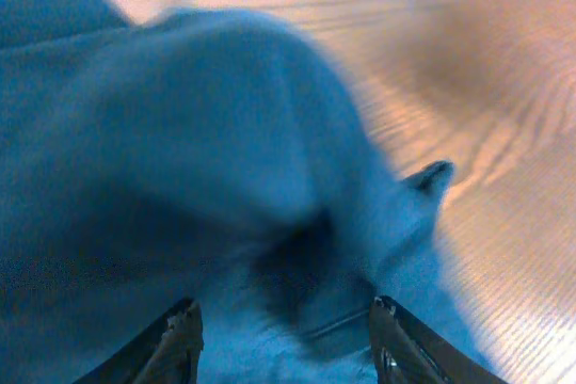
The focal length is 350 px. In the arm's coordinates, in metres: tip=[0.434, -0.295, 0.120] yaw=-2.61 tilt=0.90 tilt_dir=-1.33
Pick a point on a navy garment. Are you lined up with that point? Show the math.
Navy garment: pixel (166, 171)
Spot straight below the gripper: (210, 324)
Error right in the picture: about -0.037 m
Error up in the picture: about 0.087 m
Picture right, in the arm's axes = (cos(yaw), sin(yaw)) = (cos(-2.61), sin(-2.61)) = (-0.862, -0.507)
Picture up, in the arm's axes = (-sin(yaw), cos(yaw)) = (0.507, -0.862)
Move = error right * picture right + error up * picture up = -0.037 * (-0.862, -0.507) + 0.087 * (0.507, -0.862) = (0.076, -0.056) m
New position = tip + move = (0.434, -0.295) + (0.076, -0.056) = (0.510, -0.351) m
Length of the move = sqrt(0.076^2 + (-0.056)^2) = 0.094 m
Lined up (within 0.02 m)? 0.094 >= 0.02, so no
